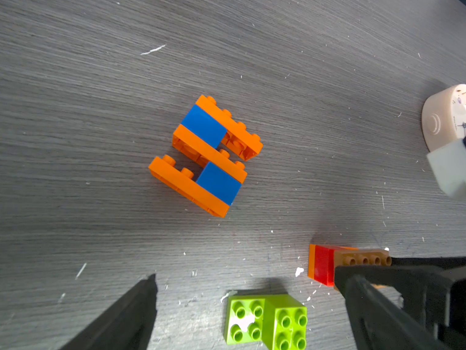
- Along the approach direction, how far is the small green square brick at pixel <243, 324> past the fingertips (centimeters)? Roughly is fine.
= 4
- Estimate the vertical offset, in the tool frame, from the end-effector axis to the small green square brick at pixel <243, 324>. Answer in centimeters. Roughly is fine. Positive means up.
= -10
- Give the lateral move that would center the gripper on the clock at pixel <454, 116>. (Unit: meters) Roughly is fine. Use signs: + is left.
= -0.32
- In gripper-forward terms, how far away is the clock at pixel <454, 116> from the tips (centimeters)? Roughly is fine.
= 25
